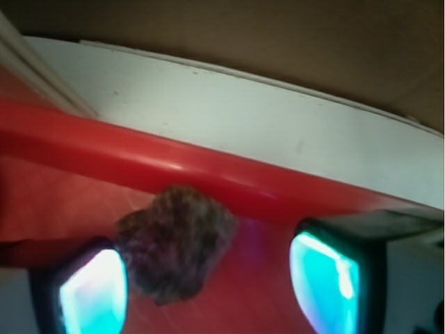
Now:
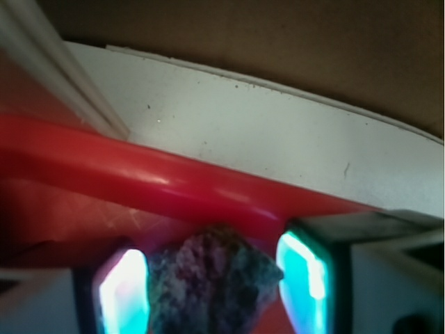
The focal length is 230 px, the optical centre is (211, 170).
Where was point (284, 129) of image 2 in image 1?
[239, 110]
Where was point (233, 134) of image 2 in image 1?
[191, 116]
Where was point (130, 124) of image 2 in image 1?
[98, 108]
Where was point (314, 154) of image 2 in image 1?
[268, 133]
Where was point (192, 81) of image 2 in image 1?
[156, 69]
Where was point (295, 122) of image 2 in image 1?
[250, 104]
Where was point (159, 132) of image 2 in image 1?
[124, 115]
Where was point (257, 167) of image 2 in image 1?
[213, 145]
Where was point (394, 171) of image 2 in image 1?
[348, 148]
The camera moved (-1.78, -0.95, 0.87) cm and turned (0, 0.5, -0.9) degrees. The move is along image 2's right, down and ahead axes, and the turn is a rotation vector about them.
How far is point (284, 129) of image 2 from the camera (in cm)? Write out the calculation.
Same point in image 1: (239, 110)
Lens distortion: small
Without the rotation = (239, 110) rotated by (0, -0.5, 0.9) degrees = (238, 110)
Parallax in x = 238 - 284 = -46 px
Pixels from centre = 238 - 211 = 27 px
Depth = (focal length × move right - pixels from centre × move ahead) / parallax = (230 × (-1.78) - 27 × 0.87) / (-46) = (-409.4 - 23.49) / (-46) = -432.89 / (-46) = 9.4 cm
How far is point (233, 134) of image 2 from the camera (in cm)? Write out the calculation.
Same point in image 1: (191, 116)
Lens distortion: small
Without the rotation = (191, 116) rotated by (0, -0.5, 0.9) degrees = (190, 116)
Parallax in x = 190 - 233 = -43 px
Pixels from centre = 190 - 211 = -21 px
Depth = (focal length × move right - pixels from centre × move ahead) / parallax = (230 × (-1.78) - (-21) × 0.87) / (-43) = (-409.4 - (-18.27)) / (-43) = -391.13 / (-43) = 9.1 cm
